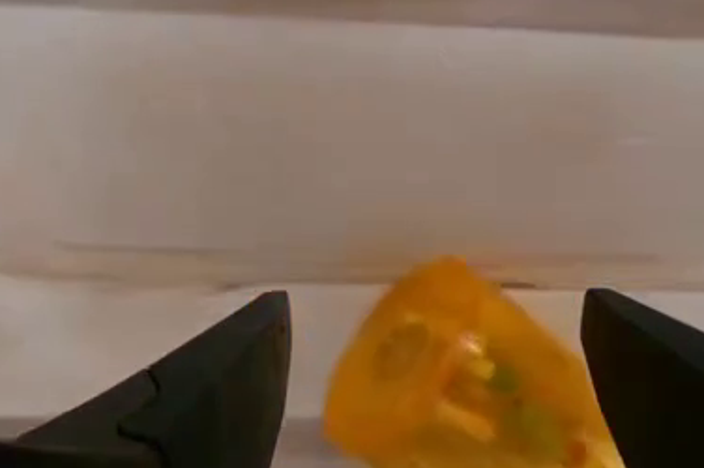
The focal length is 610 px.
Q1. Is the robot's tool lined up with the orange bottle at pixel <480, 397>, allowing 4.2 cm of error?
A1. Yes.

